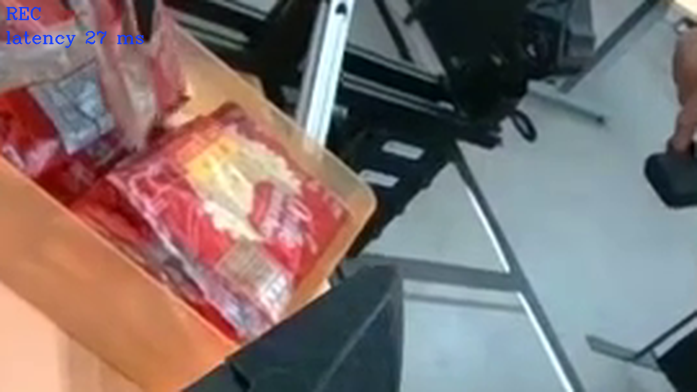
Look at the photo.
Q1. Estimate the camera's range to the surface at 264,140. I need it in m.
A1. 0.542 m.

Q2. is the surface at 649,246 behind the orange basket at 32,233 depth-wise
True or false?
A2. True.

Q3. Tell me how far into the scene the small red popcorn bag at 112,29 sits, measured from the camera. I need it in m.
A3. 0.388 m.

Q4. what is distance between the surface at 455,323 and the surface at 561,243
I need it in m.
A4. 0.825 m.

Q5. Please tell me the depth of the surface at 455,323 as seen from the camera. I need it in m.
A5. 2.310 m.

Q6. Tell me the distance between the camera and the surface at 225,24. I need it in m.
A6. 0.683 m.

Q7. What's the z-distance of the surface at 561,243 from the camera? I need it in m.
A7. 2.964 m.

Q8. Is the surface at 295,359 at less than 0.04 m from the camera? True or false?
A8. False.

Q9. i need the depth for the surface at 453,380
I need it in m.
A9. 2.128 m.

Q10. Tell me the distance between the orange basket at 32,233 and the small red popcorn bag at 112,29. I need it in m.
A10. 0.103 m.

